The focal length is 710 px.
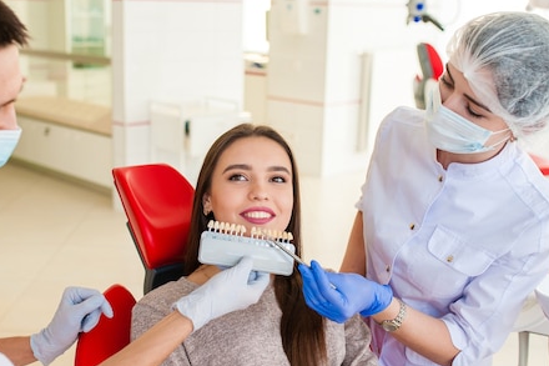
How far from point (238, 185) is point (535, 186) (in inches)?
25.0

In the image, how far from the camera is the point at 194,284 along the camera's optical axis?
5.08ft

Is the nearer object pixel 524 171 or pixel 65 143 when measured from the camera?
pixel 524 171

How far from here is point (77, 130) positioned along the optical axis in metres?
5.00

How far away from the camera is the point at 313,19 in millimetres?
5410

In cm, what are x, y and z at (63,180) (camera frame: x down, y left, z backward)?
(-2, 161, -532)

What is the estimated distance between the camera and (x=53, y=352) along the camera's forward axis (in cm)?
138

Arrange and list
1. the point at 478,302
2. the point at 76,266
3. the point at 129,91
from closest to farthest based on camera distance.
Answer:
the point at 478,302
the point at 76,266
the point at 129,91

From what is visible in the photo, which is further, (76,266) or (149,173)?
(76,266)

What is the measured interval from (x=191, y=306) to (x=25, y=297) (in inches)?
87.8

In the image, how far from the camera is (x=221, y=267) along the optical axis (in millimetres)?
1501

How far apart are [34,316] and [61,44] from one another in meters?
2.68

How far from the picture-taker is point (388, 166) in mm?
1690

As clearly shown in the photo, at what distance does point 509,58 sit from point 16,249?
3.15 meters

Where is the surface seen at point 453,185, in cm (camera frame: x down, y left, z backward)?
(1, -39, -156)

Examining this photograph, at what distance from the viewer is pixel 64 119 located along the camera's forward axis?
16.9 feet

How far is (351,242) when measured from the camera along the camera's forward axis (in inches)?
72.1

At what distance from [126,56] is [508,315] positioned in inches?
131

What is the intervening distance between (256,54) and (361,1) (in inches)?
62.0

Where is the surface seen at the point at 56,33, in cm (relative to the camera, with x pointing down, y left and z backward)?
(-110, 160, -514)

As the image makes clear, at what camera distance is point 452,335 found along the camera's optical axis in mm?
1482

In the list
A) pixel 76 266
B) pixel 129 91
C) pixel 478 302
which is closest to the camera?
pixel 478 302

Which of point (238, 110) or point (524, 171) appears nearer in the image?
point (524, 171)
